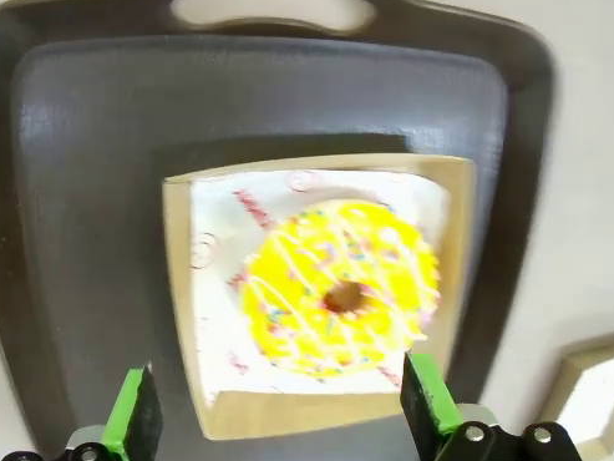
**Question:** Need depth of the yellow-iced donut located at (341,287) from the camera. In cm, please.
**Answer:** That's 19.9 cm.

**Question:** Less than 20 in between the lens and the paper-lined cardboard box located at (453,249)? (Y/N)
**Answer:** Y

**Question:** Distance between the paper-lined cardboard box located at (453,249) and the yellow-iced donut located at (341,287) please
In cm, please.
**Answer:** 6.0 cm

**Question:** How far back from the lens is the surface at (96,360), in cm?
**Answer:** The surface at (96,360) sits about 23.5 cm away.

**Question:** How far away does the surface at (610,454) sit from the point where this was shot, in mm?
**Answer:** Looks like 352 mm.

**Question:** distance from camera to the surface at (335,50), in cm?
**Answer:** Approximately 19.7 cm.

